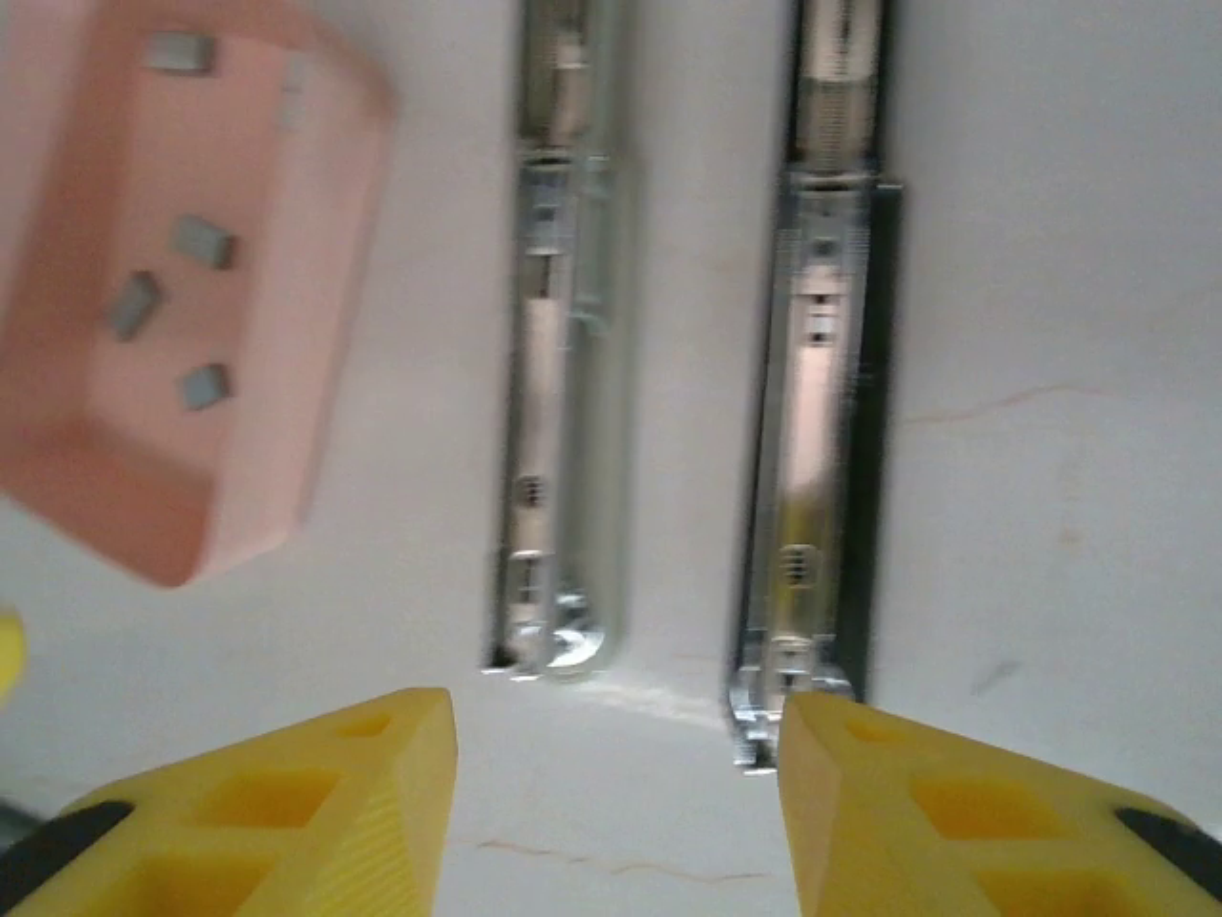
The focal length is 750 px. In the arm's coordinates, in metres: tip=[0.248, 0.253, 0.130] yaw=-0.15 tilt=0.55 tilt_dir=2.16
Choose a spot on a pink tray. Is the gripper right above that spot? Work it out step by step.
Pink tray: pixel (117, 148)
Where the gripper would land: (762, 578)
Gap right in the image: about -0.249 m
Gap up in the image: about 0.137 m
Image right, in the arm's axes = (cos(yaw), sin(yaw)) = (cos(-0.15), sin(-0.15)) = (0.989, -0.149)
Image up, in the arm's axes = (-sin(yaw), cos(yaw)) = (0.149, 0.989)
Move = gap right * image right + gap up * image up = -0.249 * (0.989, -0.149) + 0.137 * (0.149, 0.989) = (-0.226, 0.173) m
Goal = tip + move = (0.248, 0.253) + (-0.226, 0.173) = (0.022, 0.426) m
Distance to move = sqrt((-0.226)^2 + 0.173^2) = 0.285 m
Lined up (within 0.02 m)? 0.285 >= 0.02, so no
